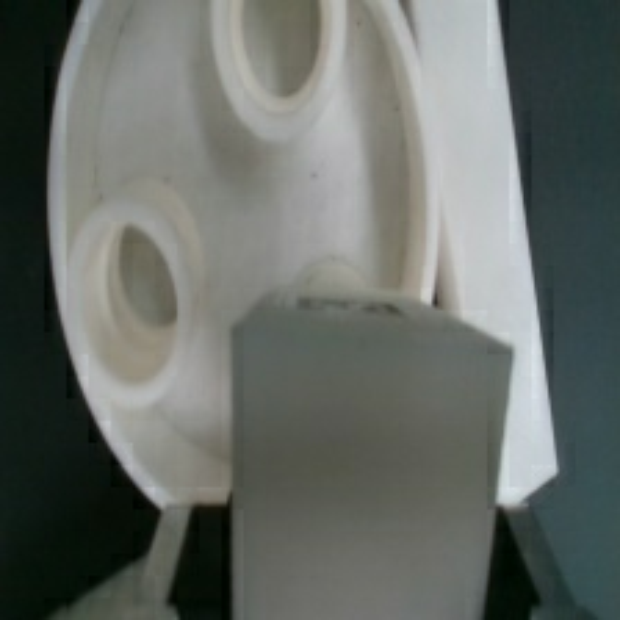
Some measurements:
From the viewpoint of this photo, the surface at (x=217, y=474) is 5.5 in away.
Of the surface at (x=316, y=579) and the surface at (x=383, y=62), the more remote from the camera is the surface at (x=383, y=62).
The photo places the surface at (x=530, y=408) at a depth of 5.0 in.
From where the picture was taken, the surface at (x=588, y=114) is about 5.7 in away.
